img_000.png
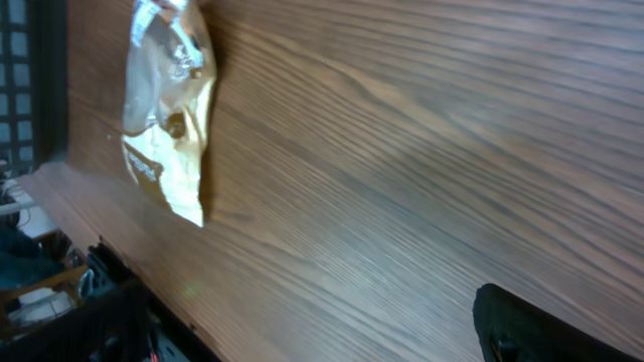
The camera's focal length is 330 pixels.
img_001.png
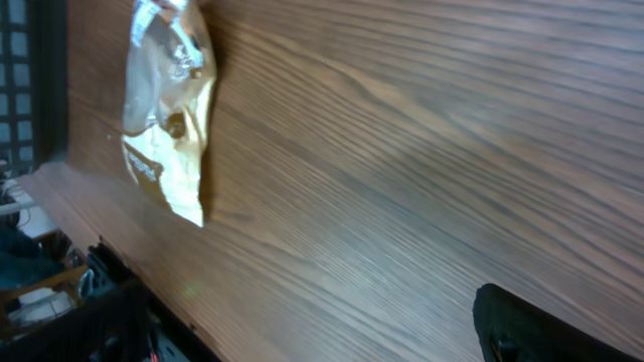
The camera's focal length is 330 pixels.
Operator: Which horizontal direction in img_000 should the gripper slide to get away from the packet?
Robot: right
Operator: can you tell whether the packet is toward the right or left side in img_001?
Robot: left
